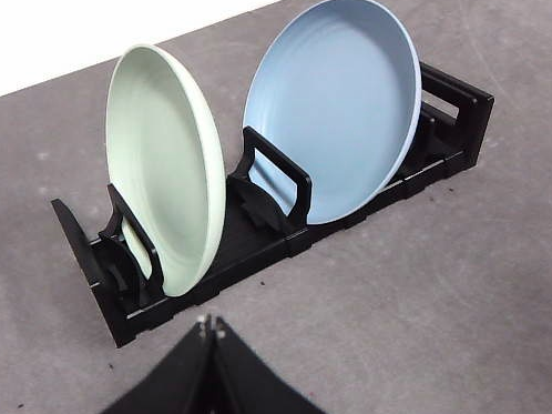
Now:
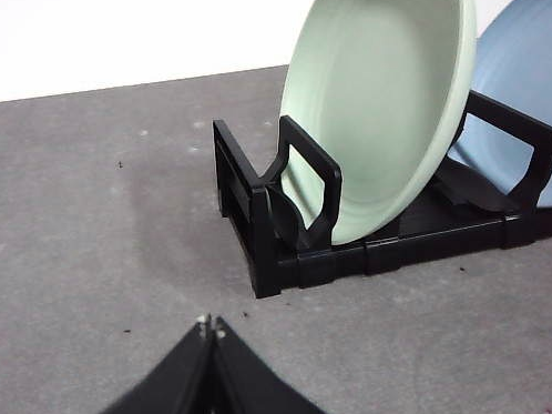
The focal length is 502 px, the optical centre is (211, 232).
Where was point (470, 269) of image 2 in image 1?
[267, 282]
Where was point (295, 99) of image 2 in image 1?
[119, 160]
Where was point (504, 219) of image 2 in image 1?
[286, 239]
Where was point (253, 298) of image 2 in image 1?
[115, 348]
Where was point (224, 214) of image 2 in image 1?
[81, 264]
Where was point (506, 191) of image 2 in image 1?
[286, 213]
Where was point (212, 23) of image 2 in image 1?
[31, 34]
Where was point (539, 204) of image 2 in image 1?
[308, 222]
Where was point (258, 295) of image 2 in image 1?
[119, 345]
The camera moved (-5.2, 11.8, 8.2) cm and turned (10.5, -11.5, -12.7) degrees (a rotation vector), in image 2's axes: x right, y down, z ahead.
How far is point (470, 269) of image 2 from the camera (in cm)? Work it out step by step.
Same point in image 1: (267, 282)
Lens distortion: small
With the camera's turn undone = (267, 282) rotated by (-10.5, 11.5, 12.7) degrees = (352, 406)
Shift in y = 406 − 269 = 137 px
Pixels from centre = 406 − 232 = 174 px
Depth = (focal length × move down − pixels from centre × move ahead) ÷ shift = (502 × 11.8 − 174 × 8.2) ÷ 137 = (5923.6 − 1426.8) ÷ 137 = 4496.8 ÷ 137 = 32.8 cm
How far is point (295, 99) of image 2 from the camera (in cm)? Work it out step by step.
Same point in image 1: (119, 160)
Lens distortion: small
With the camera's turn undone = (119, 160) rotated by (-10.5, 11.5, 12.7) degrees = (228, 245)
Shift in y = 245 − 99 = 146 px
Pixels from centre = 245 − 232 = 13 px
Depth = (focal length × move down − pixels from centre × move ahead) ÷ shift = (502 × 11.8 − 13 × 8.2) ÷ 146 = (5923.6 − 106.6) ÷ 146 = 5817 ÷ 146 = 39.8 cm
